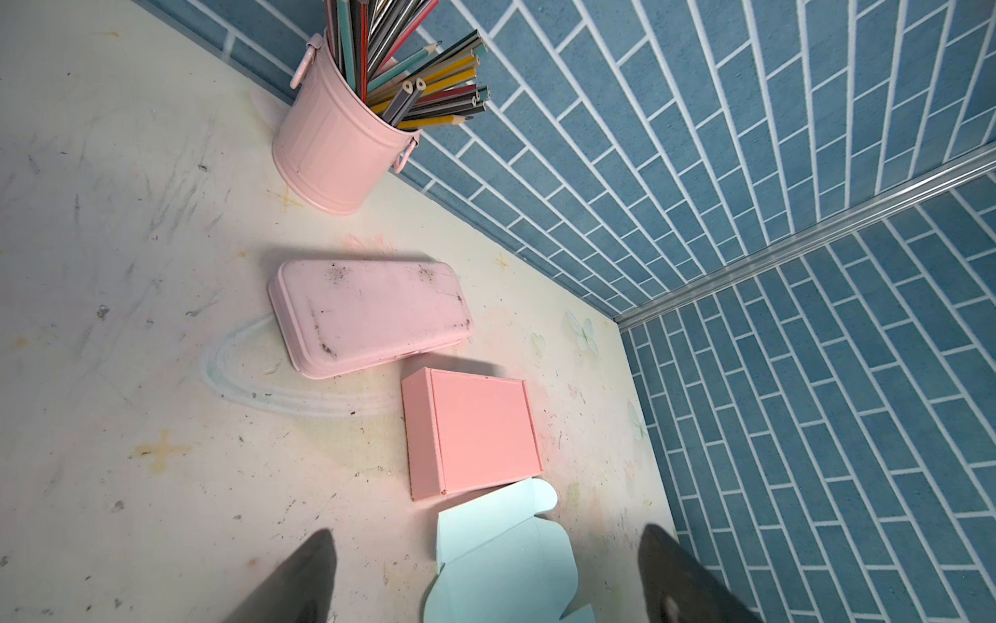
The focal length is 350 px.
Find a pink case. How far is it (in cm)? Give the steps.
Pixel: (361, 314)
Opposite edges: (358, 261), (384, 361)
Size in pixels = sqrt((384 - 358)**2 + (361 - 261)**2) = 103 px
True size ~ 9.1 cm
Distance from the camera = focal length * true size / size in pixels = 350 * 9.1 / 103 = 30.9 cm
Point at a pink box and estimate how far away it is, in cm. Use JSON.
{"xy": [468, 416], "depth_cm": 34.2}
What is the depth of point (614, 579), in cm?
49.8
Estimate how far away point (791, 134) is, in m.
0.516
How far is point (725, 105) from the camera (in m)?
0.466
